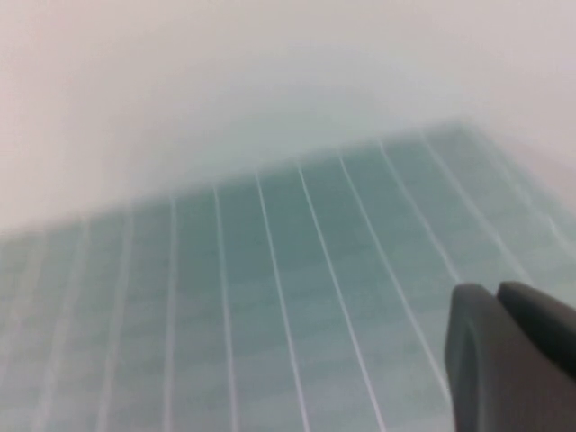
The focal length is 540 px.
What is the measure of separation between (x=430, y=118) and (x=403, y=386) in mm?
364

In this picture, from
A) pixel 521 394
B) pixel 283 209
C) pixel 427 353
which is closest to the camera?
pixel 521 394

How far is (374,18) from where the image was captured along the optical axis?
0.561 m

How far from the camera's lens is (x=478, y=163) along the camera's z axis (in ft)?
1.833

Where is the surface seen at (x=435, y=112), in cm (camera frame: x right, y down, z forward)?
(17.8, -12.6, 63.1)

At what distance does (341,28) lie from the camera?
56.2 cm

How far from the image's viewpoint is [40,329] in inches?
18.47

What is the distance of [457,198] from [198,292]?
25.8 cm

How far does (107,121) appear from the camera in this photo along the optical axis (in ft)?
1.915

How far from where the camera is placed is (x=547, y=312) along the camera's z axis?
0.098 meters

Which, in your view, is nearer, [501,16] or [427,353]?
[427,353]

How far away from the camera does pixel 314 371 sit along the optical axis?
1.277ft

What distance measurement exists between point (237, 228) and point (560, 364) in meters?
0.460

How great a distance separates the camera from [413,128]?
2.084 feet

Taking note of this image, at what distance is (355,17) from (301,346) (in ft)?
1.122

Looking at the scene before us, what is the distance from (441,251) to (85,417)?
30.7 centimetres

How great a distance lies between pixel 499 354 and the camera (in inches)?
3.30

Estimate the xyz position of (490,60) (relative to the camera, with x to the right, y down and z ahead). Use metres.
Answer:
(0.230, -0.178, 0.604)

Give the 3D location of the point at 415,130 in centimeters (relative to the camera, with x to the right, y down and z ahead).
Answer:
(15.6, -10.7, 63.5)

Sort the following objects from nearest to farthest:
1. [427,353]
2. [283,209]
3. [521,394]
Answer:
[521,394] < [427,353] < [283,209]

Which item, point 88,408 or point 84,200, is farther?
point 84,200

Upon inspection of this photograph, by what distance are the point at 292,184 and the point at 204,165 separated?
0.368 ft

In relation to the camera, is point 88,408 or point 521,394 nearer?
point 521,394
